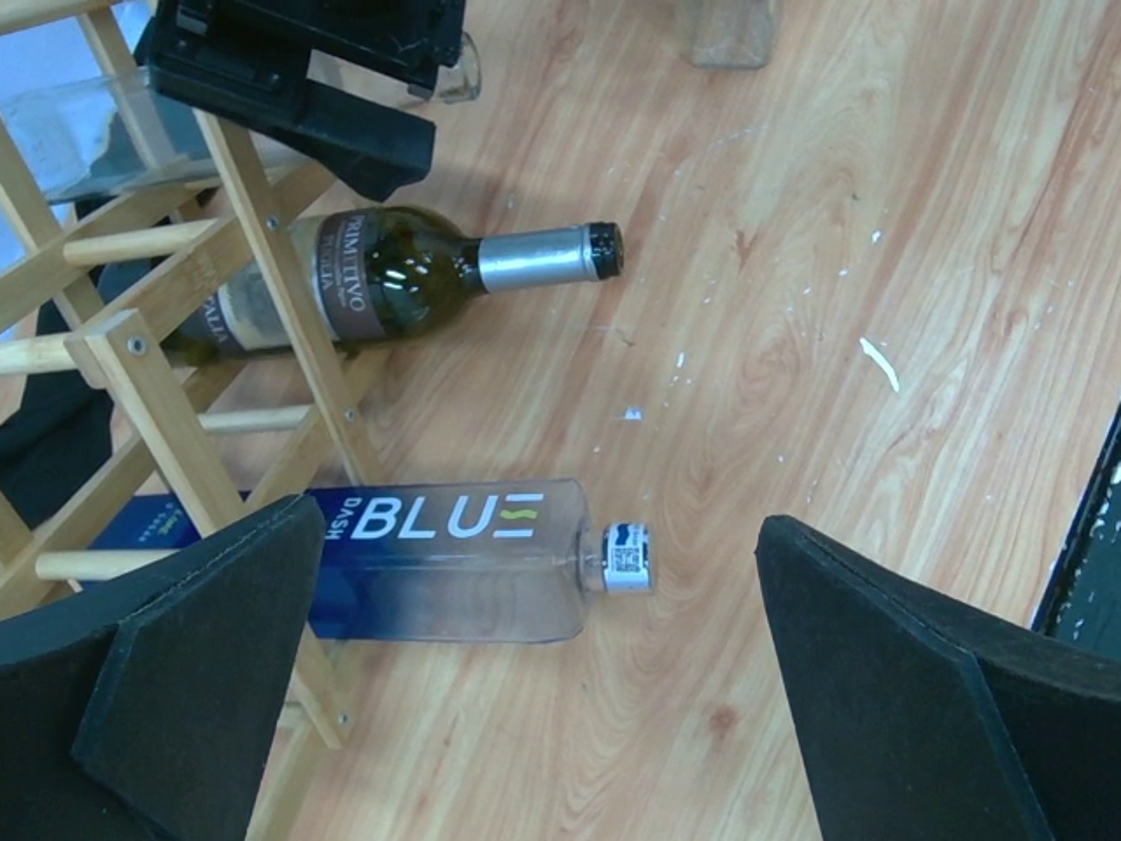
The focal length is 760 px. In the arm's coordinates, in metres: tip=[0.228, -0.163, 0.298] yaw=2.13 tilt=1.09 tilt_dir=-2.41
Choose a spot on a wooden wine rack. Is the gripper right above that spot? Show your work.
Wooden wine rack: pixel (107, 349)
Spot straight below the gripper: (702, 560)
Gap right in the picture ≈ -0.165 m
Gap up in the picture ≈ 0.060 m
Picture right, in the arm's axes = (cos(yaw), sin(yaw)) = (cos(2.13), sin(2.13)) = (-0.531, 0.848)
Picture up, in the arm's axes = (-sin(yaw), cos(yaw)) = (-0.848, -0.531)
Move = gap right · picture right + gap up · picture up = -0.165 · (-0.531, 0.848) + 0.060 · (-0.848, -0.531) = (0.037, -0.172) m
Target = tip + move = (0.228, -0.163) + (0.037, -0.172) = (0.265, -0.335) m
Length of the move = √(0.037² + (-0.172)²) = 0.176 m
Lined up (within 0.02 m)? 0.176 ≥ 0.02, so no
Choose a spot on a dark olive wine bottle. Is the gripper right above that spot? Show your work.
Dark olive wine bottle: pixel (400, 270)
Spot straight below the gripper: (702, 560)
Gap right in the picture ≈ -0.132 m
Gap up in the picture ≈ 0.137 m
Picture right, in the arm's axes = (cos(yaw), sin(yaw)) = (cos(2.13), sin(2.13)) = (-0.531, 0.848)
Picture up, in the arm's axes = (-sin(yaw), cos(yaw)) = (-0.848, -0.531)
Move = gap right · picture right + gap up · picture up = -0.132 · (-0.531, 0.848) + 0.137 · (-0.848, -0.531) = (-0.046, -0.185) m
Target = tip + move = (0.228, -0.163) + (-0.046, -0.185) = (0.182, -0.348) m
Length of the move = √((-0.046)² + (-0.185)²) = 0.191 m
Lined up (within 0.02 m)? 0.191 ≥ 0.02, so no
